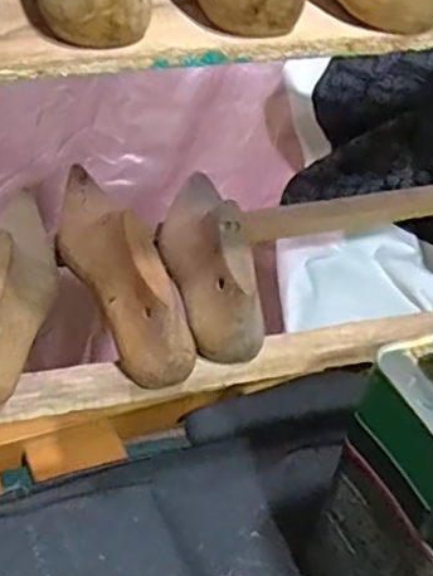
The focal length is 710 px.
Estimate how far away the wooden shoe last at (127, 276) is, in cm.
55.6
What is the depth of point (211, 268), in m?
0.526
